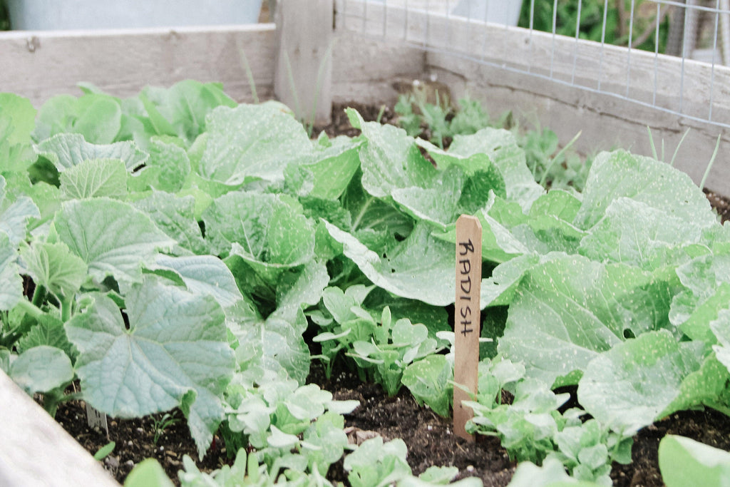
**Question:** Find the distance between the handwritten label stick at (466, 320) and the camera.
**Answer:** 668 millimeters

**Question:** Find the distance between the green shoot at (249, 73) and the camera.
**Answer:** 1275 millimeters

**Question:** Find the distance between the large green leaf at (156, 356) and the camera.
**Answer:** 647 millimeters

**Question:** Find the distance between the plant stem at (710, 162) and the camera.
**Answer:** 887 millimeters

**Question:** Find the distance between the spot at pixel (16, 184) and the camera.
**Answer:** 774 millimeters

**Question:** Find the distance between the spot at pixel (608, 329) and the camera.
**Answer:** 729 millimeters

